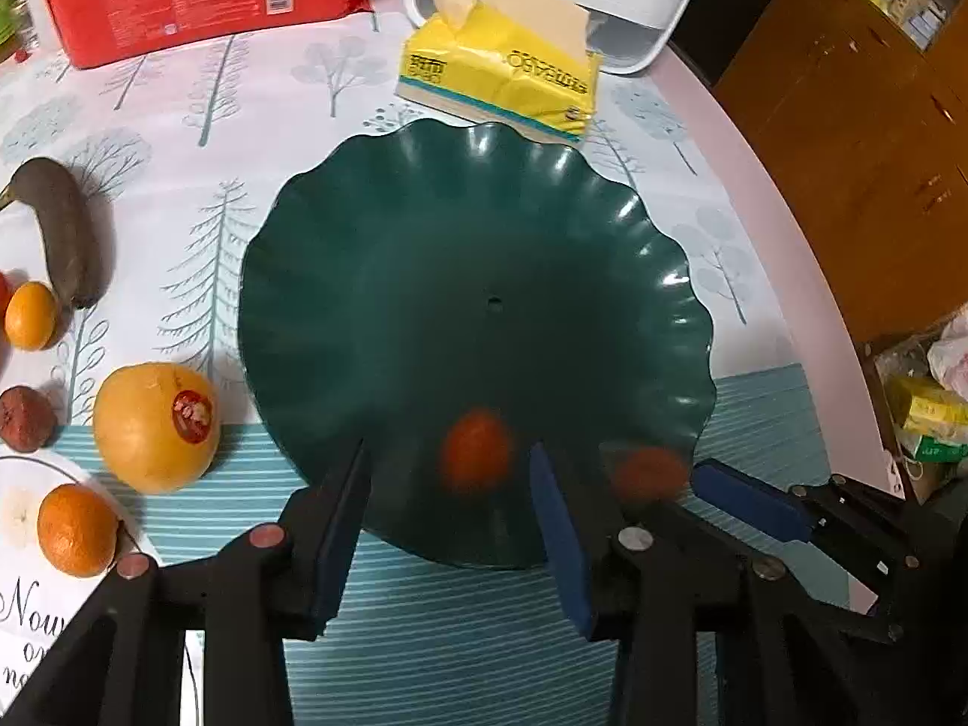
If the rule is 'grab the yellow tissue pack unless it is farther from the camera than the blackened banana', should the yellow tissue pack be grabbed?
Answer:
No
Would the blackened banana lead if the blackened banana and the yellow tissue pack got reeled in toward the camera together?
Answer:
Yes
If a reach ended at the red tomato located at (475, 452) instead of the blackened banana, which way must the arm go to fix it, left or right?
Answer:
Left
If the frame were rotated by one half-turn, where would the yellow tissue pack sit relative to the blackened banana, left or right?
Answer:
Left
